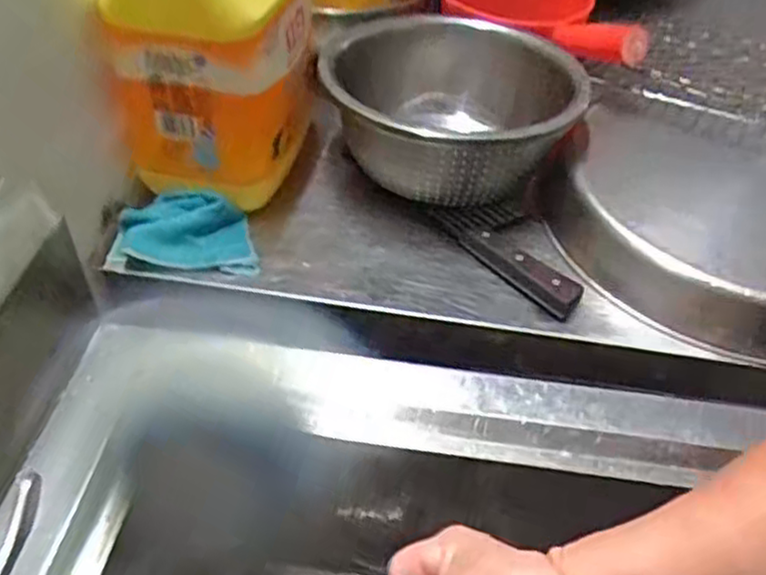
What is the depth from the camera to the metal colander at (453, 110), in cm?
70.2
